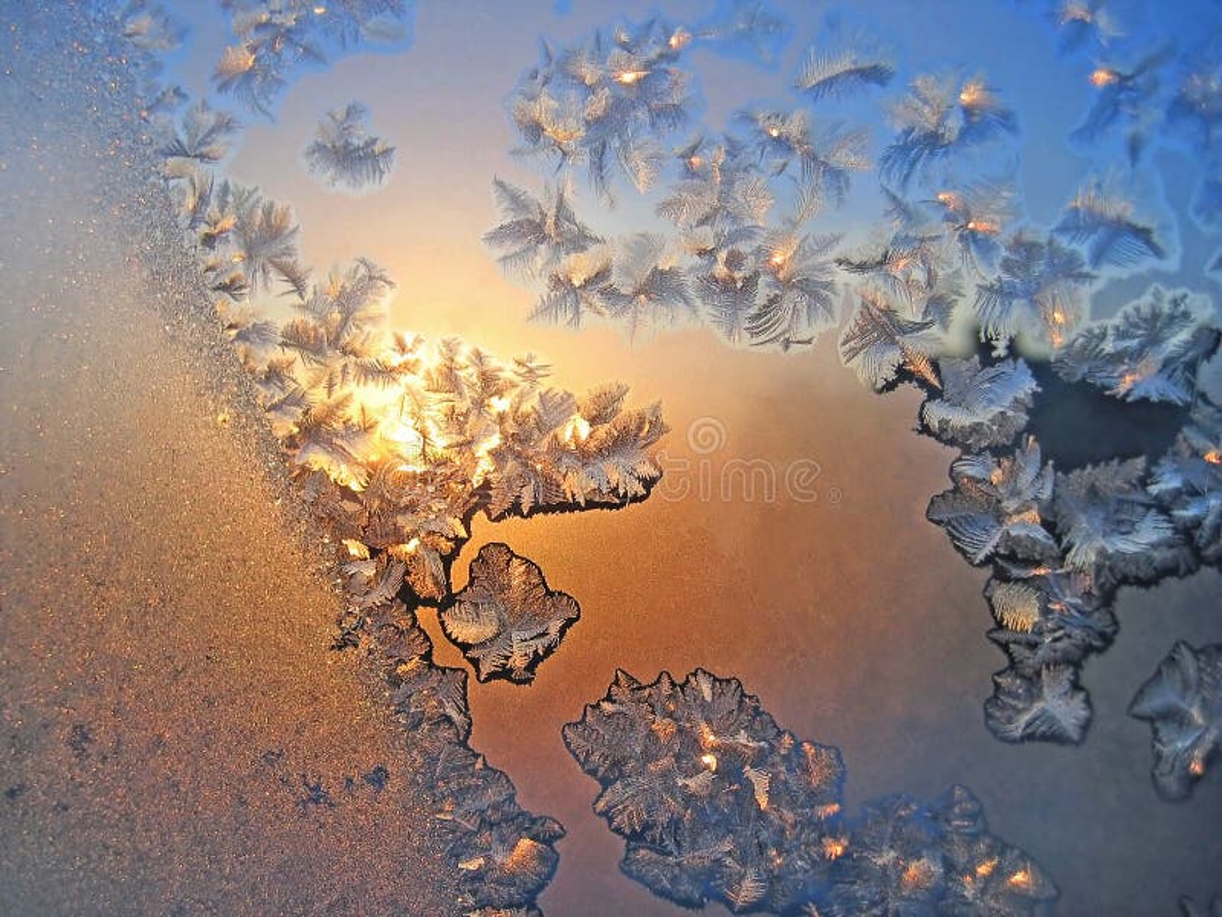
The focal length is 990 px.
**Question:** I'm wondering whether the feathery ice crystal @ 507,616 is less wide than 3 centimeters. Reply YES or NO.
**Answer:** YES

**Question:** What's the depth to the feathery ice crystal @ 507,616?
**Answer:** The depth is 10.7 centimeters.

